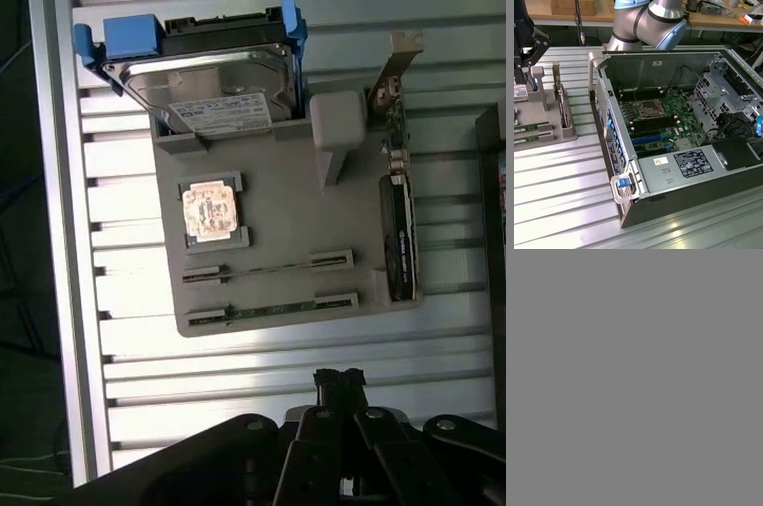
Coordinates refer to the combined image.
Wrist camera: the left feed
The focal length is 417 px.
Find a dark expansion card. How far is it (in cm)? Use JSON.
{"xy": [400, 238], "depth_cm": 29.0}
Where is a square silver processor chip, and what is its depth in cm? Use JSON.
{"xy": [208, 206], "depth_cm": 34.8}
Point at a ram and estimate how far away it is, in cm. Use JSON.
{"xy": [269, 271], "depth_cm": 35.7}
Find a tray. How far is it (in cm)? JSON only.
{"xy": [285, 200], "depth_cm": 36.0}
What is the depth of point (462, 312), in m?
0.37
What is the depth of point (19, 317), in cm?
117.9
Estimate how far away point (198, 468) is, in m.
0.09
